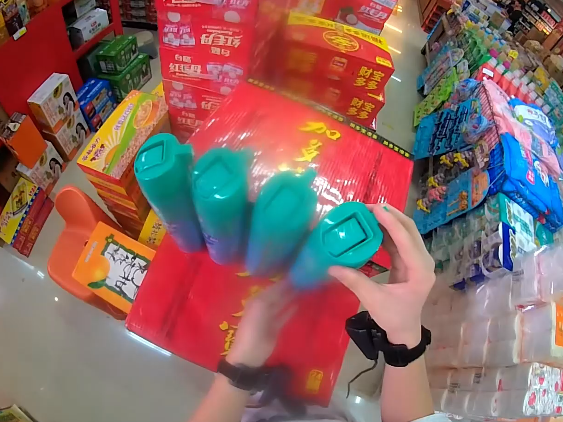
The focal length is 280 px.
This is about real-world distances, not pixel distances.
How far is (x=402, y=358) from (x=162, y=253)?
0.435 meters

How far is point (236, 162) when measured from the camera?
46.5 centimetres

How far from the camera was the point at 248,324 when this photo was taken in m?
0.364

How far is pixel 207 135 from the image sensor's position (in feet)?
1.603

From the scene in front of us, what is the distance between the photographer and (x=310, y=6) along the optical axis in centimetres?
105.7

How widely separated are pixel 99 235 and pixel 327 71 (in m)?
0.855

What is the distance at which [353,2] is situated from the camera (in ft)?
3.817

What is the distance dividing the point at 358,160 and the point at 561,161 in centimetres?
169.9

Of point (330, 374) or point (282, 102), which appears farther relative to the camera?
point (282, 102)

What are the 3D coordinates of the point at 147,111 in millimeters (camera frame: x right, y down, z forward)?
(-457, -340, 846)

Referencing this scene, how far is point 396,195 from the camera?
49.4cm

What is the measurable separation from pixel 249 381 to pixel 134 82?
214.1cm

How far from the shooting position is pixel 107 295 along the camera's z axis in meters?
0.699

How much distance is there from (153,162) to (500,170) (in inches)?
56.60

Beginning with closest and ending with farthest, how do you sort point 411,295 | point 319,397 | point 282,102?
point 411,295, point 319,397, point 282,102

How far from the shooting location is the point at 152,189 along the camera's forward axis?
0.290 metres

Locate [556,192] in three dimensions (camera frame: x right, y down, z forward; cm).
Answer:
(145.7, -12.5, 97.2)

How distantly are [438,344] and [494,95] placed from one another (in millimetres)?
1518

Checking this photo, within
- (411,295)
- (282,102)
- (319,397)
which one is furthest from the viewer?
(282,102)

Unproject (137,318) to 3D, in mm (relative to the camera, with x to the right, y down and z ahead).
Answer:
(-263, 190, 439)

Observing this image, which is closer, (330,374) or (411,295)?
(411,295)

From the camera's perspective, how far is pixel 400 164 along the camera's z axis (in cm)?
52.2
